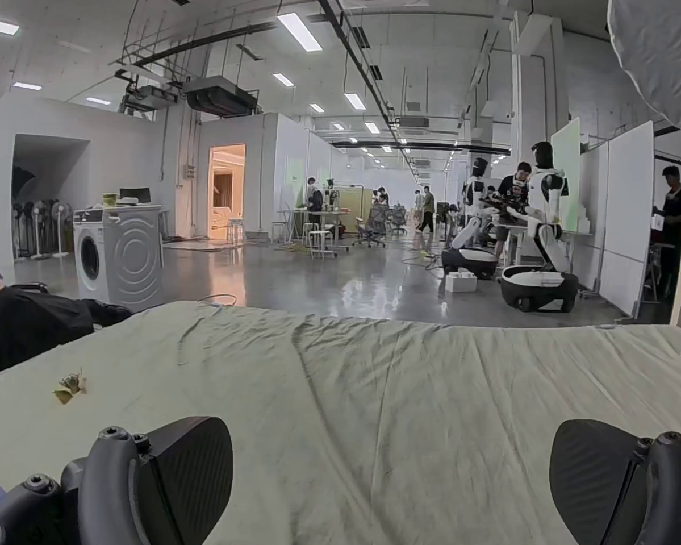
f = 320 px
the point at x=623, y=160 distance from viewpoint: 7.1 feet
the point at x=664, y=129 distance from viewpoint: 14.7 feet
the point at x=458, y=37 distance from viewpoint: 16.7 feet
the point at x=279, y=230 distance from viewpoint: 22.9 feet
